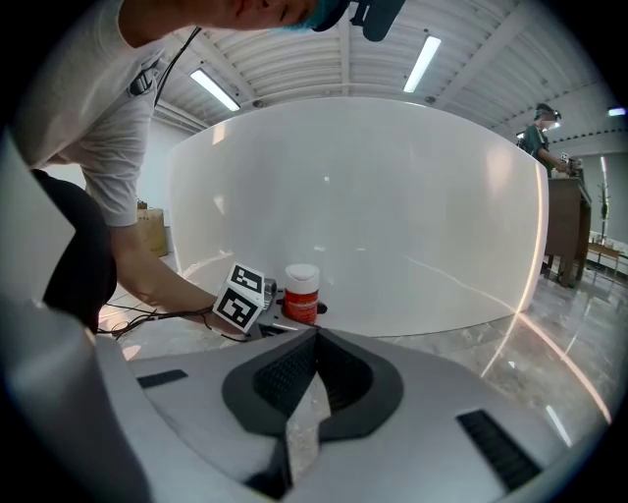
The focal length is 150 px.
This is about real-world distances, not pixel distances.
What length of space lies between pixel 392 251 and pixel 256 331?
1.126 ft

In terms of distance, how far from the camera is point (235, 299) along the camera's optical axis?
180mm

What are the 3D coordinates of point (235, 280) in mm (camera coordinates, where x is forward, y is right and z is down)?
(190, -112, 38)

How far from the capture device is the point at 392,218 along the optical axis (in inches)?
13.15

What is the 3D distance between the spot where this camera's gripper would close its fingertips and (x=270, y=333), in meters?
0.136

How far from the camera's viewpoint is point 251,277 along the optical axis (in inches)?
8.72

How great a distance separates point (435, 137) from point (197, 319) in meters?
0.674

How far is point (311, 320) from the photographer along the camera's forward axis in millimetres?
239

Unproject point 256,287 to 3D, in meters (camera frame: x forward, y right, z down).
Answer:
(0.209, -0.089, 0.051)

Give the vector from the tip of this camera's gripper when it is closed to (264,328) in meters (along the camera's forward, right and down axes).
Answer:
(0.089, -0.068, 0.057)

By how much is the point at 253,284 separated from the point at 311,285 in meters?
0.088

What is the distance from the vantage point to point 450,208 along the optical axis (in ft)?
0.957

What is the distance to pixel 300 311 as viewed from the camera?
0.741 ft

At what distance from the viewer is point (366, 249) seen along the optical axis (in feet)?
1.179

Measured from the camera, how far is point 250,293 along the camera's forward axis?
0.189 metres

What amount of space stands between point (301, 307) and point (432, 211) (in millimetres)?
377

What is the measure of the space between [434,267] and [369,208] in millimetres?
239

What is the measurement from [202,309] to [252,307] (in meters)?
0.136

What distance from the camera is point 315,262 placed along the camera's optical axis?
0.386m

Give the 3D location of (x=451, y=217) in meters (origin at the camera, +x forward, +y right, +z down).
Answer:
(0.296, 0.351, -0.092)
